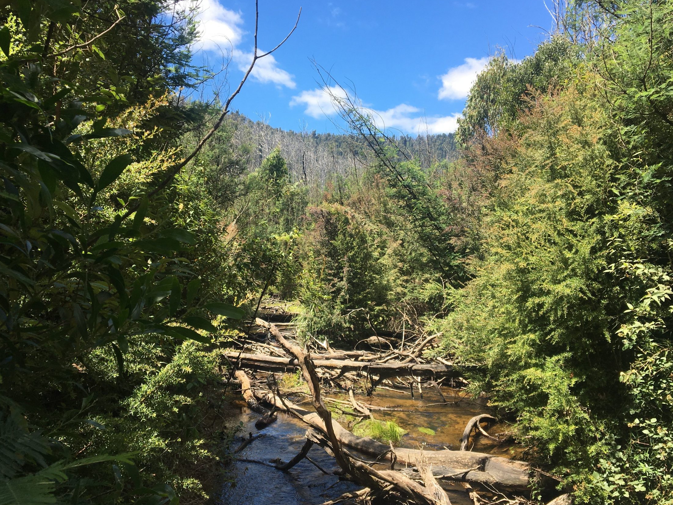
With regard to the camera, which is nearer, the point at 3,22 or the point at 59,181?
the point at 59,181

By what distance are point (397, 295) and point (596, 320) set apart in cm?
958

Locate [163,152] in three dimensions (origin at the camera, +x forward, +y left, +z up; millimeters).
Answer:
(5085, 2105, 1217)

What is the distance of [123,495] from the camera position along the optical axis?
141 centimetres

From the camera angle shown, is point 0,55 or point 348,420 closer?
point 0,55

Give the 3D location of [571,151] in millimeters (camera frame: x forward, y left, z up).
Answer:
(6095, -3382, 1452)

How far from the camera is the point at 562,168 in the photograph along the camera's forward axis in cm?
644

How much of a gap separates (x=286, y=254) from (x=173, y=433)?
11.2 ft

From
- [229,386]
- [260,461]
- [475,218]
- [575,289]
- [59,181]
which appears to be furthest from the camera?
[475,218]

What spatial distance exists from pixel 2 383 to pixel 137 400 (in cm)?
268

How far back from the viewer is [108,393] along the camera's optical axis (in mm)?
3154

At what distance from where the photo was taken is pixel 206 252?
5.54 meters

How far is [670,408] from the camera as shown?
15.3 ft

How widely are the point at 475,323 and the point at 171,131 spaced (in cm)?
651

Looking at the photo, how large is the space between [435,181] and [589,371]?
14.9 meters

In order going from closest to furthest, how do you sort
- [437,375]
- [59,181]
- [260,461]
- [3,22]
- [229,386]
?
[59,181] → [3,22] → [260,461] → [229,386] → [437,375]

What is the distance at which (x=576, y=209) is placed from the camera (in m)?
5.85

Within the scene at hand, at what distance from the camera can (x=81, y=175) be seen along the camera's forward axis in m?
0.86

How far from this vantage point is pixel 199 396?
4.47 meters

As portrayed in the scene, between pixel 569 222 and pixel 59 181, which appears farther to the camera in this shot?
pixel 569 222

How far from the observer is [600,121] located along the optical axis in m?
5.83

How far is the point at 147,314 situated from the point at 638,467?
5.79 meters

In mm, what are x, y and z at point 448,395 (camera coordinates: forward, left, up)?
(11069, -2931, -3763)
